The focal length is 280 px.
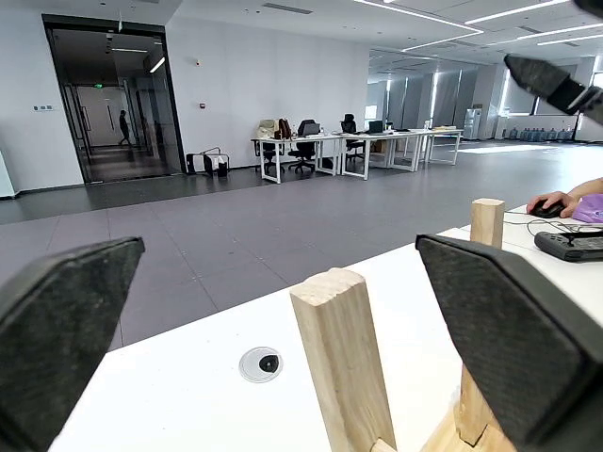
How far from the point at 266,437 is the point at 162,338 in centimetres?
23.8

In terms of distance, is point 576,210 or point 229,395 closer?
point 229,395

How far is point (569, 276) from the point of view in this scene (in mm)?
593

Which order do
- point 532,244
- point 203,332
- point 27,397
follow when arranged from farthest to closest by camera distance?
point 532,244
point 203,332
point 27,397

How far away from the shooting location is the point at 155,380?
14.76 inches

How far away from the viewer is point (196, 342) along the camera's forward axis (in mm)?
440

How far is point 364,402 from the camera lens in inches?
4.50

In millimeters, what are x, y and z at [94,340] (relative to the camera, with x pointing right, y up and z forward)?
(-53, -26, 74)

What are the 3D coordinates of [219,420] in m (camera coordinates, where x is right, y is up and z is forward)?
(-0.091, -0.205, 0.323)

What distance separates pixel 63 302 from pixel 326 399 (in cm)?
9.5

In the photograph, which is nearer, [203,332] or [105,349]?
[105,349]

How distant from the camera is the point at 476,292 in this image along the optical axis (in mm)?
69

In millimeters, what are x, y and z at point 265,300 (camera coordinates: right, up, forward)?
(-67, -119, 548)

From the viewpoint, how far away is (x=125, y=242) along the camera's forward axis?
0.289 ft

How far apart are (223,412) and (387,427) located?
0.270 metres

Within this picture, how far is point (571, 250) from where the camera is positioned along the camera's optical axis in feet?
2.123

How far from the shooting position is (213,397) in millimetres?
350

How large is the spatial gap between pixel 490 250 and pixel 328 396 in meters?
0.081

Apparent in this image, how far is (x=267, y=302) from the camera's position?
0.541 metres

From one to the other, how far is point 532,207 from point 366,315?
44.30 inches

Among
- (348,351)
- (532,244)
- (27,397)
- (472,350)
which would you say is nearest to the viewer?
(27,397)

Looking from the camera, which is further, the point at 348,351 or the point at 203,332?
the point at 203,332

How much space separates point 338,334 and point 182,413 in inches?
12.60
